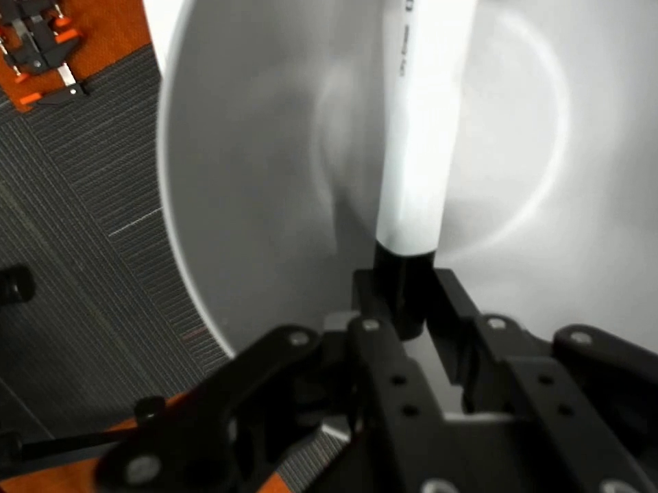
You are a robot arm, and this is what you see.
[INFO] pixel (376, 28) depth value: 0.162 metres
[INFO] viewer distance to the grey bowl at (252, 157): 0.143 metres
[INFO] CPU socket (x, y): Not in view
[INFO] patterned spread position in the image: Patterned spread not visible
